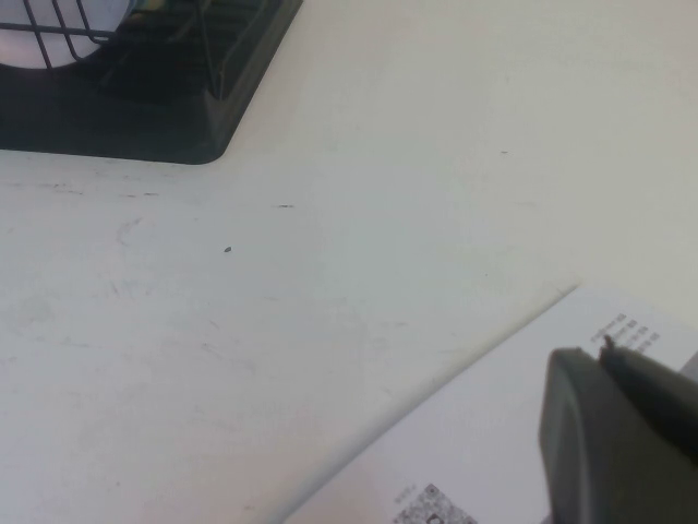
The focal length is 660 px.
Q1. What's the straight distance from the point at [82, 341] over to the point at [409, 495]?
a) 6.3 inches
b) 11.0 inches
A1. a)

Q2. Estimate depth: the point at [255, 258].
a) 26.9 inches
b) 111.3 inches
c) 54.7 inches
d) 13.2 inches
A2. d)

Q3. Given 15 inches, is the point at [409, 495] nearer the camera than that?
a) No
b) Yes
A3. b)

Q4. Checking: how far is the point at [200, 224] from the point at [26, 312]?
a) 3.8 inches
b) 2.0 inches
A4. a)

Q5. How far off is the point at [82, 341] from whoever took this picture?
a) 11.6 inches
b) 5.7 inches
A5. a)

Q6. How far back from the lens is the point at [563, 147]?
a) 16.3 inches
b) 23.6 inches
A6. a)

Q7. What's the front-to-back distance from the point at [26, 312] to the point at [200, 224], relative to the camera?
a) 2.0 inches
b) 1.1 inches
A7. a)

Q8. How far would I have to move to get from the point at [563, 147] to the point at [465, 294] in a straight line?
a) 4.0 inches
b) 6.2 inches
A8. b)

